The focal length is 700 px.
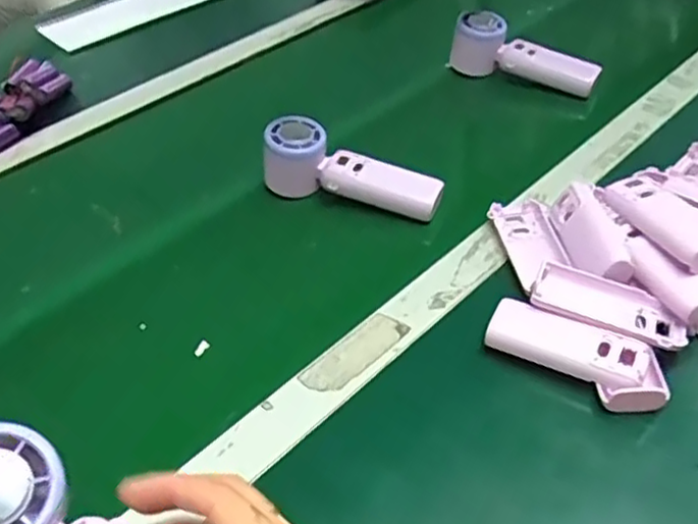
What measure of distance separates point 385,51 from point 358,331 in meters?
0.793

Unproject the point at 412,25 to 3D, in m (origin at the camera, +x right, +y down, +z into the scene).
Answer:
(0.103, -0.384, 1.146)

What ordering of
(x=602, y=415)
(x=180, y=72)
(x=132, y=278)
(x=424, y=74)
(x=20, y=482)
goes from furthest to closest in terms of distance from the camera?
1. (x=424, y=74)
2. (x=180, y=72)
3. (x=132, y=278)
4. (x=602, y=415)
5. (x=20, y=482)

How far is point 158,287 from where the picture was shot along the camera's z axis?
63.3cm

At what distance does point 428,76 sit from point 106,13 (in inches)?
21.40

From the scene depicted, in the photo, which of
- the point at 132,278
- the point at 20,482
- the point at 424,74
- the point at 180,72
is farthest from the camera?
the point at 424,74

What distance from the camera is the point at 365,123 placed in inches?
51.77

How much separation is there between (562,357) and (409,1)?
31.28 inches

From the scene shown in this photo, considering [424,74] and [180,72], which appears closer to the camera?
[180,72]

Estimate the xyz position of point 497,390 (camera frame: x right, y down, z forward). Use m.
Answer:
(0.102, 0.089, 0.483)

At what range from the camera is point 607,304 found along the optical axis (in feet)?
1.656

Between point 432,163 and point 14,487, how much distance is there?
3.789 feet

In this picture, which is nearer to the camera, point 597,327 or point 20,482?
point 20,482

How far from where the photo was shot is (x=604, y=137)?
2.203 feet

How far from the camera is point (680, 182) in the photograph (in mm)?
585

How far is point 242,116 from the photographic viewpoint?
125.6 cm

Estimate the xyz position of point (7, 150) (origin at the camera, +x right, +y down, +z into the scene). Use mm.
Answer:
(-346, -113, 714)

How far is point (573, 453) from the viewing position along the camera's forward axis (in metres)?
0.448

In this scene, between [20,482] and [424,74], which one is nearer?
[20,482]

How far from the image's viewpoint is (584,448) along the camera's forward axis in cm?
44.8

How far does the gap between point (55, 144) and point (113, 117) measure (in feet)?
0.230

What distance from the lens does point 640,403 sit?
0.451 m

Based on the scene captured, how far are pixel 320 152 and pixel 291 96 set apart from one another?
0.655 m
